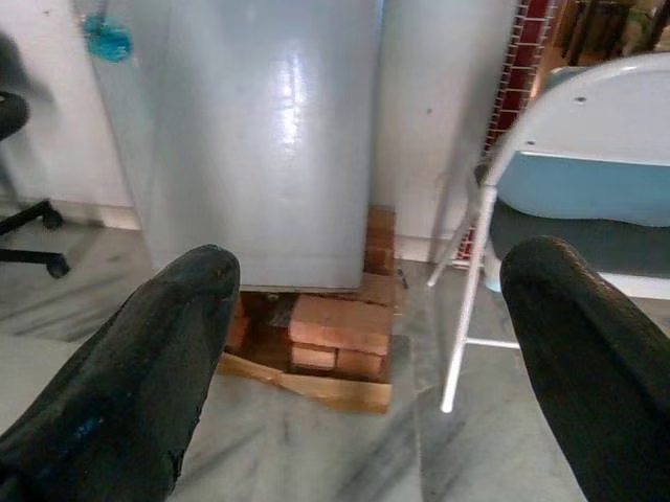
### Tell me the distance from the viewpoint to the wooden board at x=314, y=385. (in centimeters) No need to be exact.
90

### Tell me the distance from the viewpoint to the point at x=445, y=225. (in centimeters) No need to be exact.
124

### Tell me the distance from the viewpoint to the point at x=309, y=178. (in centimeters) No need to be exact.
75

### Tell me the distance from the viewpoint to the point at x=22, y=423. (in centimeters) No need to be exact.
5

### Tell me the distance from the viewpoint to the point at x=456, y=161. (in centimeters) No need to be exact.
112

### Tell me the distance from the viewpoint to the point at x=6, y=106. (in centimeters) No need to be exact.
107

### Using depth, how far is the wooden board at x=314, y=385 from the point at x=6, y=106, in centimeters? No need to be exact.
104

### What's the z-distance of the point at x=286, y=75 from the camera, in centimeters? No need to be exact.
65

